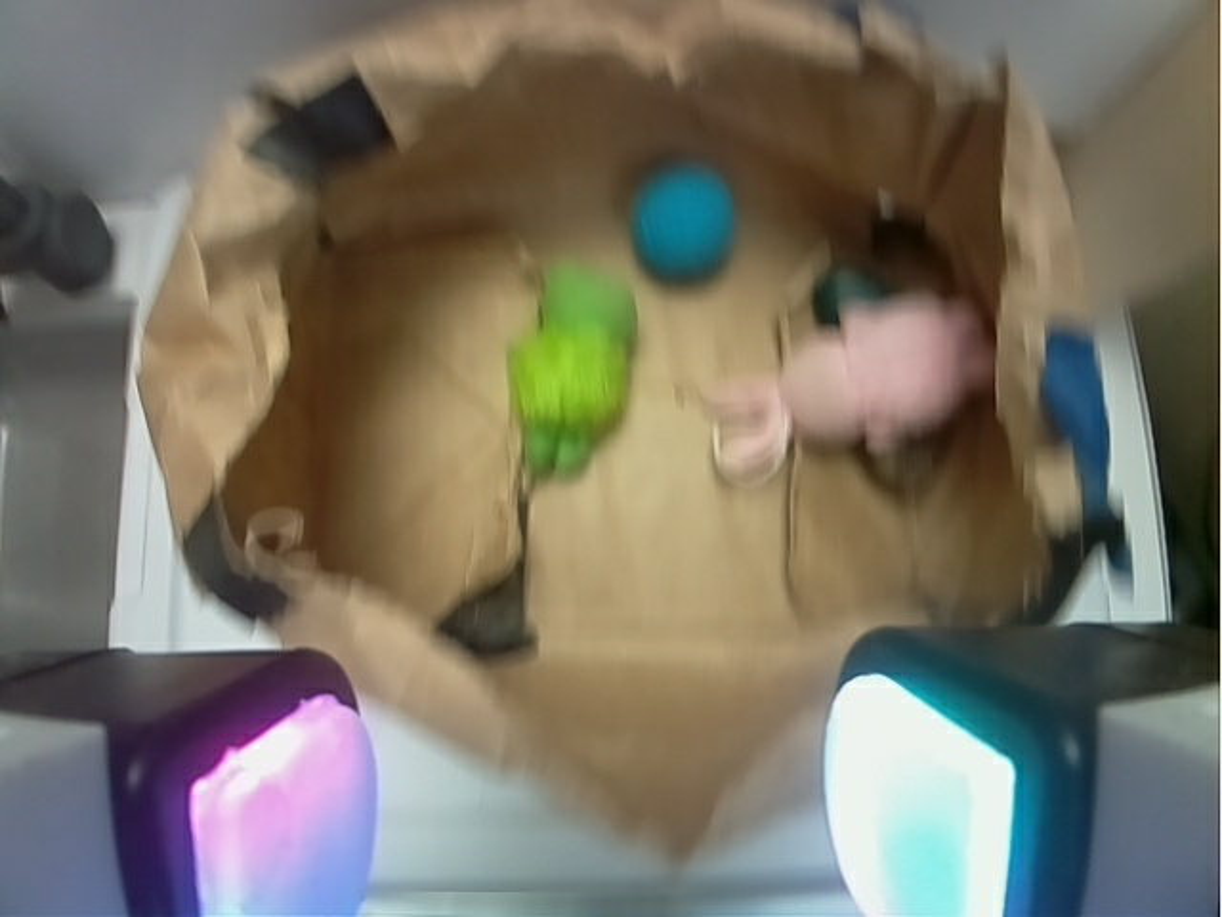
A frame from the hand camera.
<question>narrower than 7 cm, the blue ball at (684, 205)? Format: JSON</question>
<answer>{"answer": true}</answer>
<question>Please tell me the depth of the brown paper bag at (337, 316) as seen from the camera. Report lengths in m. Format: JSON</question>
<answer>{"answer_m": 0.261}</answer>
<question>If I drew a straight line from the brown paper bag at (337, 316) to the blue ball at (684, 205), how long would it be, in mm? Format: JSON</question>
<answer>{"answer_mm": 147}</answer>
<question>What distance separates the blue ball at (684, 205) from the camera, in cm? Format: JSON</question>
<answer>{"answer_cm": 23.4}</answer>
